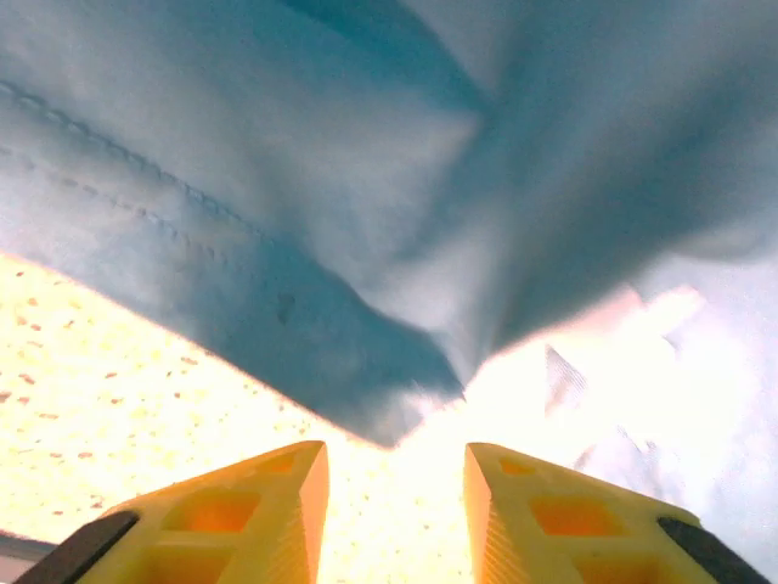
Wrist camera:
the fabric at 365,183 in-plane TCP correction ... Left: 6 millimeters, up: 50 millimeters
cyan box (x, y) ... No cyan box in this image
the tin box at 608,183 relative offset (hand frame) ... Tin box not found
